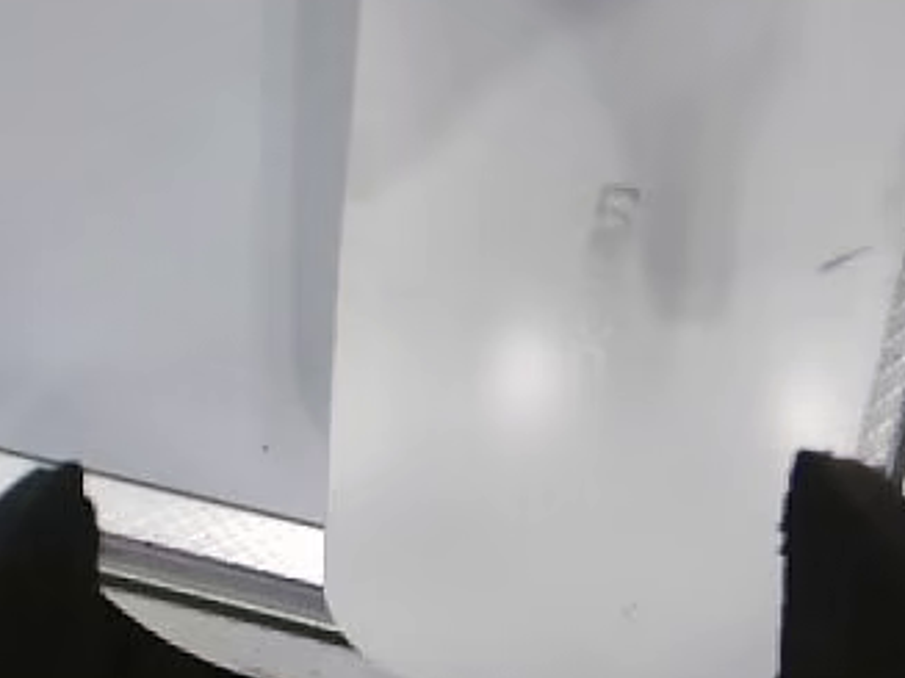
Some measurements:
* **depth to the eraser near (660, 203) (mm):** 146
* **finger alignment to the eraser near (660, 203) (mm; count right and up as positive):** (25, 19)
